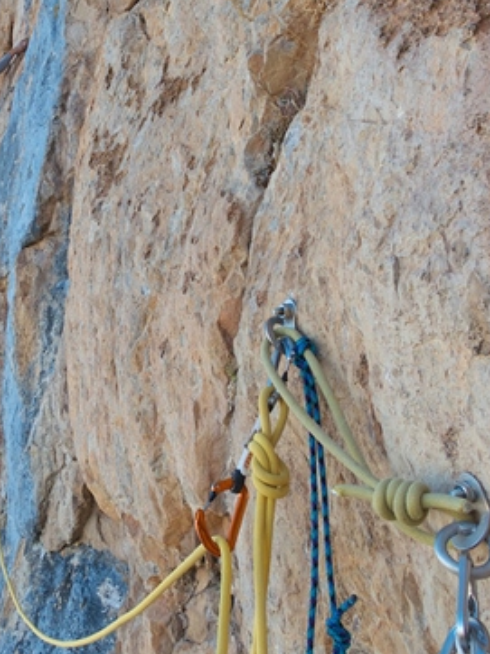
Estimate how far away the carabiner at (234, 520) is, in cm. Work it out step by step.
Opposite edges: (232, 476), (211, 555)
True size ~ 25.8 cm
Size in the image = sqrt((232 - 211)**2 + (555 - 476)**2) = 82 px
Focal length ~ 900 px
Depth = focal length * true size / size in the image = 900 * 25.8 / 82 = 283.2 cm
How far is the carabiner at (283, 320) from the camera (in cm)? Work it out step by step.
Opposite edges: (265, 335), (297, 307)
True size ~ 13.5 cm
Size in the image = sqrt((297 - 265)**2 + (335 - 307)**2) = 43 px
Depth = focal length * true size / size in the image = 900 * 13.5 / 43 = 282.6 cm
